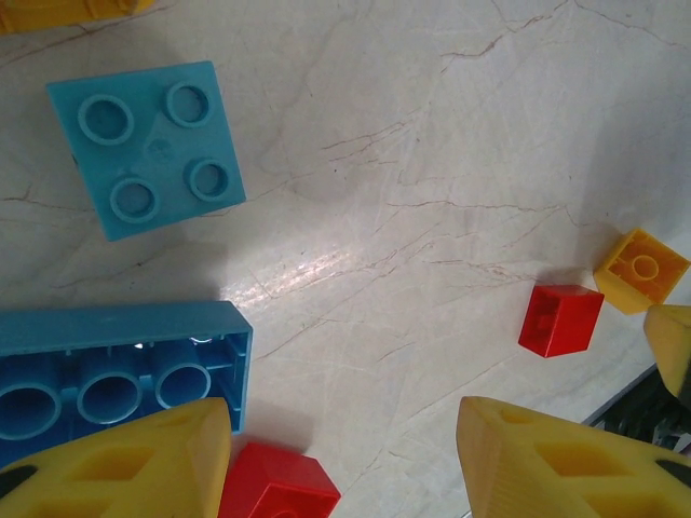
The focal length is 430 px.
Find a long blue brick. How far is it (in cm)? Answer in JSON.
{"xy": [108, 378], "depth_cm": 10.0}
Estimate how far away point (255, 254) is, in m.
0.127
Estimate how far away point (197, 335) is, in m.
0.100
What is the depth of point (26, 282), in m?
0.099
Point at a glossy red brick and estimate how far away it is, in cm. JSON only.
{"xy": [275, 486], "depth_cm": 12.6}
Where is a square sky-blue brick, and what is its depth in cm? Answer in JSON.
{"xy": [146, 146], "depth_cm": 8.7}
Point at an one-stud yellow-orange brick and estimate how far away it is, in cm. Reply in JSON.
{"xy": [642, 268], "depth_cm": 23.1}
